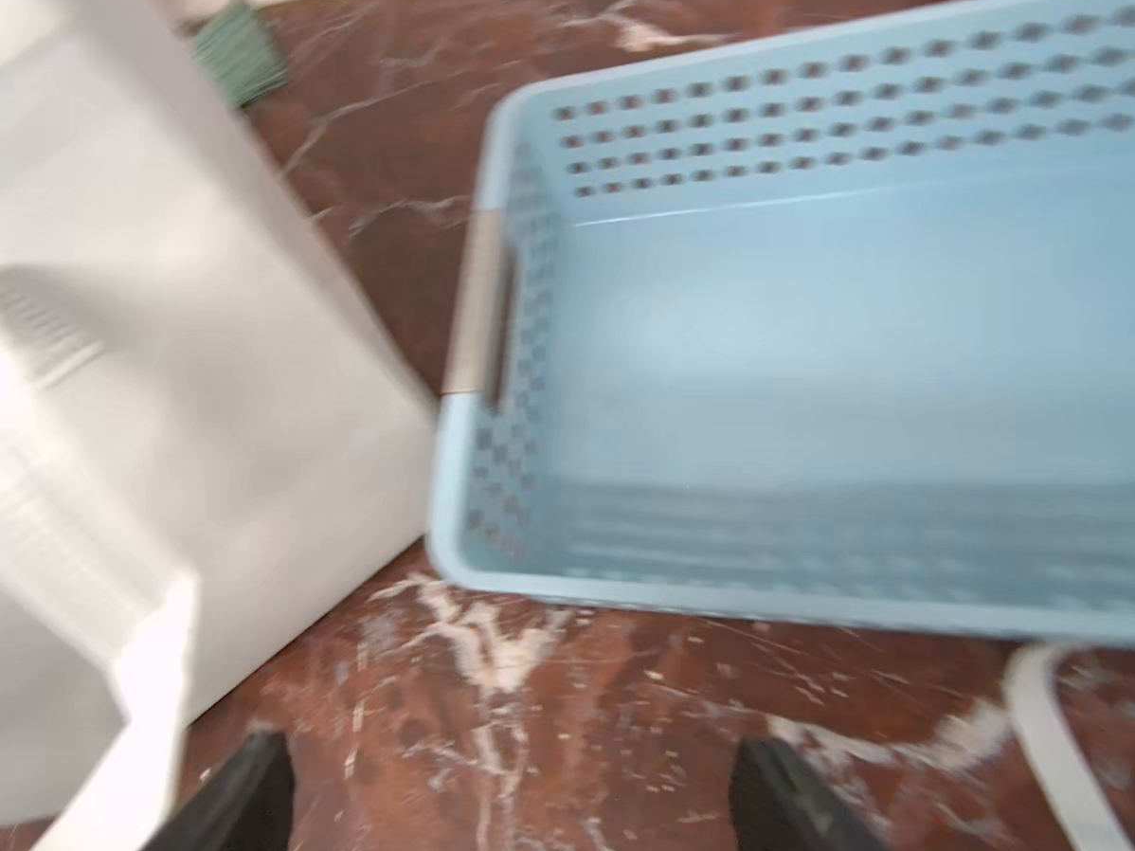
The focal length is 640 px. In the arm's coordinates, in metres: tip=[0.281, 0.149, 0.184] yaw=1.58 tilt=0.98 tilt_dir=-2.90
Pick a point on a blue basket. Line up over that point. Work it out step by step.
Blue basket: pixel (969, 341)
Spot straight below the gripper: (659, 759)
Error right in the picture ≈ 0.143 m
Error up in the picture ≈ 0.147 m
Picture right, in the arm's axes = (cos(yaw), sin(yaw)) = (cos(1.58), sin(1.58)) = (-0.009, 1.000)
Picture up, in the arm's axes = (-sin(yaw), cos(yaw)) = (-1.000, -0.009)
Move = error right × picture right + error up × picture up = 0.143 × (-0.009, 1.000) + 0.147 × (-1.000, -0.009) = (-0.148, 0.142) m
New position = tip + move = (0.281, 0.149) + (-0.148, 0.142) = (0.133, 0.291) m
Distance to move = √((-0.148)² + 0.142²) = 0.205 m
Lined up already (within 0.02 m)? 0.205 ≥ 0.02, so no
